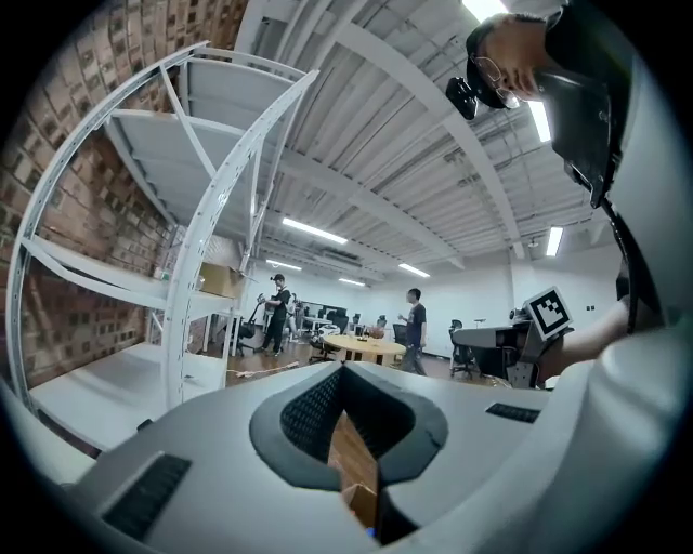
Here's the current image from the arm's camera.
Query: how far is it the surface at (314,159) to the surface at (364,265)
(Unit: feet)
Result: 12.2 feet
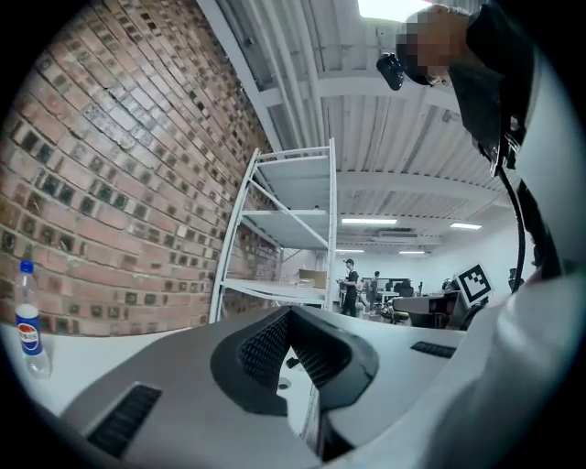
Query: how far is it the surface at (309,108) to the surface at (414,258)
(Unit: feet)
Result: 20.1 feet
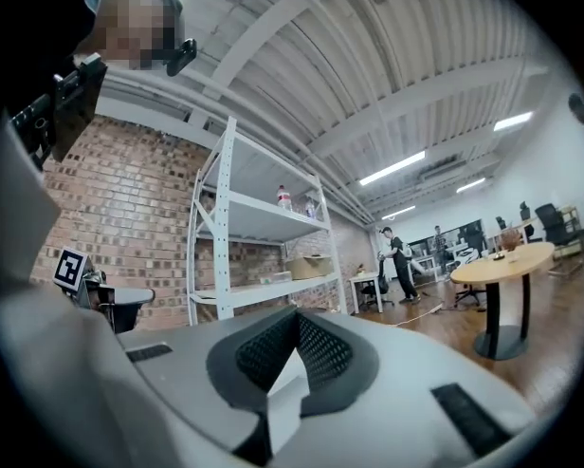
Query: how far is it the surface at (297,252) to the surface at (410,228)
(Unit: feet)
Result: 16.4 feet
